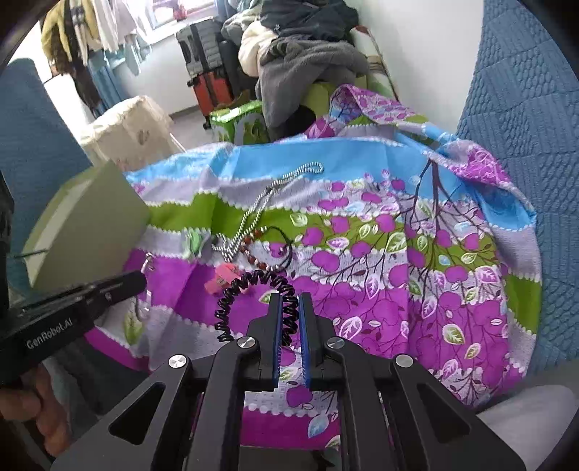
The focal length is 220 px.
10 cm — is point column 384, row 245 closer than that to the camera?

no

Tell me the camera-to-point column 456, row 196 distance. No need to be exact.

roughly 22 cm

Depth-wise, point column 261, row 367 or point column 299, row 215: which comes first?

point column 261, row 367

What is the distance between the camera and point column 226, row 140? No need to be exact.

roughly 67 cm

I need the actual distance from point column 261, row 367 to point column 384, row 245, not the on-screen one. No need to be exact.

roughly 16 cm

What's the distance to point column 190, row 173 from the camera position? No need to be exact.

roughly 32 cm

